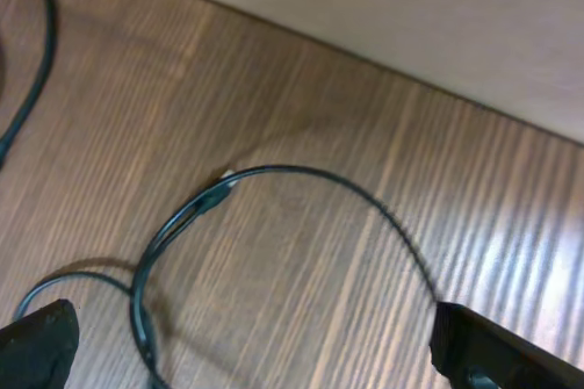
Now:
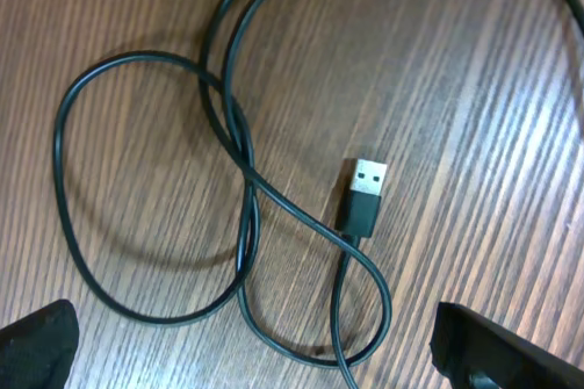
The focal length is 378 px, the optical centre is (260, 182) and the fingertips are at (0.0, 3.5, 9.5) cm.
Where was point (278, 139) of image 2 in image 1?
[193, 337]
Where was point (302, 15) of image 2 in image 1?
[218, 245]
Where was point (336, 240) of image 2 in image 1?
out of view
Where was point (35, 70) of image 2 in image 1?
[22, 270]
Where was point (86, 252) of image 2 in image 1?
out of view
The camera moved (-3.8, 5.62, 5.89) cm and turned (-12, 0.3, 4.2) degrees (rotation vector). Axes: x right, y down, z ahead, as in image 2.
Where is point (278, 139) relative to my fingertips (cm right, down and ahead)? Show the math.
Same point in image 1: (193, 337)
Lens distortion: small
Without the rotation = (193, 337) rotated by (12, -0.3, -4.2) degrees = (203, 255)
Disparity in y = 255 − 139 = 116 px
Pixels from centre = 255 − 182 = 73 px
Depth = (focal length × move down − pixels from centre × move ahead) / disparity = (378 × 5.62 − 73 × 5.89) / 116 = (2124.36 − 429.97) / 116 = 1694.39 / 116 = 14.6 cm
Right of the camera = (x − centre x) × depth / focal length = (278 − 260) × 14.6 / 378 = 0.7 cm
Down from the camera = (y − centre y) × depth / focal length = (139 − 182) × 14.6 / 378 = -1.7 cm
From the fingertips = (right, down, depth) − fingertips = (0.7, -1.7, 14.6) − (0.0, 3.5, 9.5) = (0.7, -5.2, 5.1) cm
Would the fingertips close on that exact spot? no
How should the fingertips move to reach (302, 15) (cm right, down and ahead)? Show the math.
Same point in image 1: (218, 245)
Lens distortion: small
Without the rotation = (218, 245) rotated by (12, -0.3, -4.2) degrees = (218, 168)
Disparity in y = 168 − 15 = 153 px
Pixels from centre = 168 − 182 = -14 px
Depth = (focal length × move down − pixels from centre × move ahead) / disparity = (378 × 5.62 − (-14) × 5.89) / 153 = (2124.36 − (-82.46)) / 153 = 2206.82 / 153 = 14.4 cm
Right of the camera = (x − centre x) × depth / focal length = (302 − 260) × 14.4 / 378 = 1.6 cm
Down from the camera = (y − centre y) × depth / focal length = (15 − 182) × 14.4 / 378 = -6.4 cm
From the fingertips = (right, down, depth) − fingertips = (1.6, -6.4, 14.4) − (0.0, 3.5, 9.5) = (1.6, -9.9, 4.9) cm
Would the fingertips close on that exact spot? no
